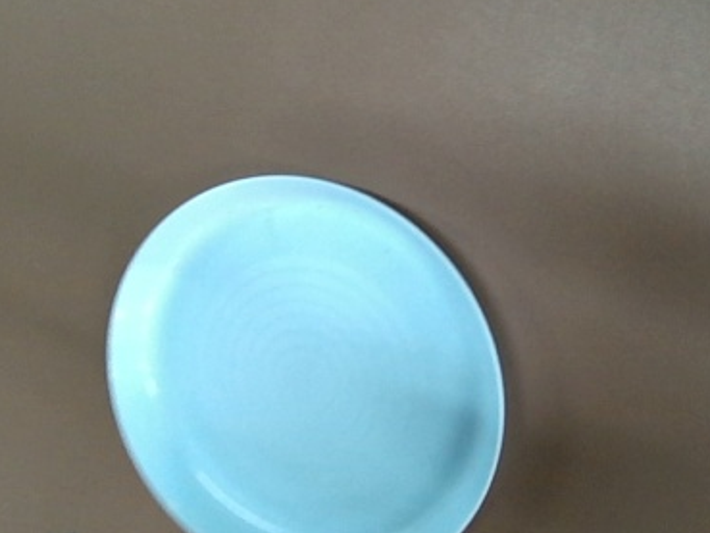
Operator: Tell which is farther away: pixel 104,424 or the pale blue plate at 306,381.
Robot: pixel 104,424
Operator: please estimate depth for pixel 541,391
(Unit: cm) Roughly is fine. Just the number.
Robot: 30
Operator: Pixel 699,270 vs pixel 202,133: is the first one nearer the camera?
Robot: yes
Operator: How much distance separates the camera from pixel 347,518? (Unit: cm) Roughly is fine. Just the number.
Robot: 34
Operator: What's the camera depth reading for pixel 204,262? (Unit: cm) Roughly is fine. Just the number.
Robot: 34
